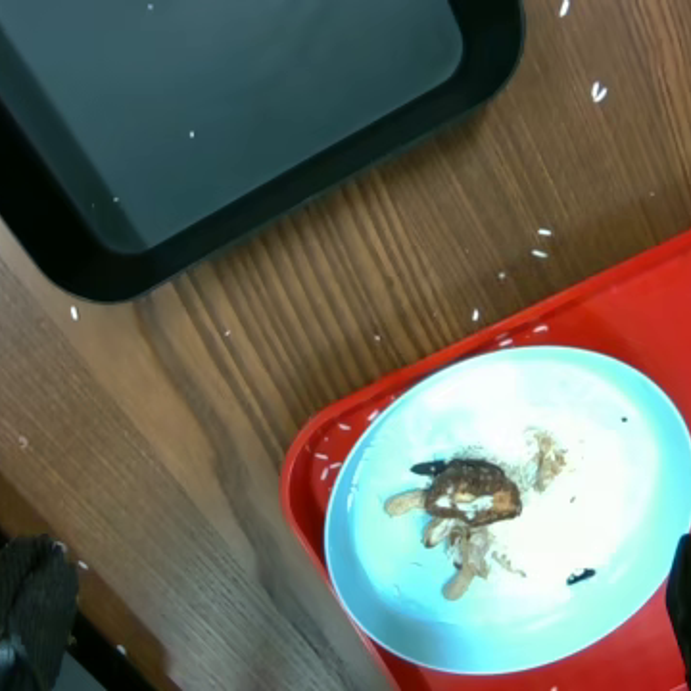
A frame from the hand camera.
Question: how far forward along the tool axis is the light blue plate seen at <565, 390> relative to the finger tips
Round it.
Answer: 18 cm

Question: Which way is the light blue plate, left or right of the gripper jaws?
Answer: Right

Question: How much farther forward along the gripper's pointing direction is the black tray seen at <104, 269> than the fingertips? Round it.
Answer: 16 cm

Question: Does the direction the gripper faces take it within 5 cm of the black tray seen at <104, 269>? Answer yes or no.
Answer: No

